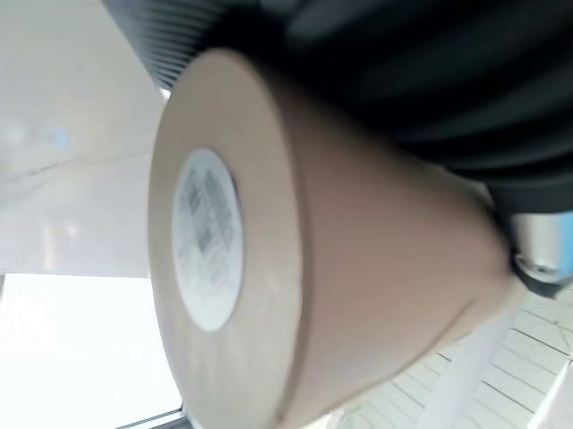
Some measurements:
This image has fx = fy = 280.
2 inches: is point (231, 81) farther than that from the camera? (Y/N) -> Y
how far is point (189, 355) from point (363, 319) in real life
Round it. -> approx. 2 inches
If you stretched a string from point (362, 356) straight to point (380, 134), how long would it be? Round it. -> approx. 2 inches
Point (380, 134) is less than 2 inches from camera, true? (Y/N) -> N
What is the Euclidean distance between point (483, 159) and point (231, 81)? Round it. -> approx. 2 inches
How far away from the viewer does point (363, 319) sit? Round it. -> approx. 2 inches
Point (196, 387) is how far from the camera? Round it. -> approx. 3 inches
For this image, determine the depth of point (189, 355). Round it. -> approx. 3 inches
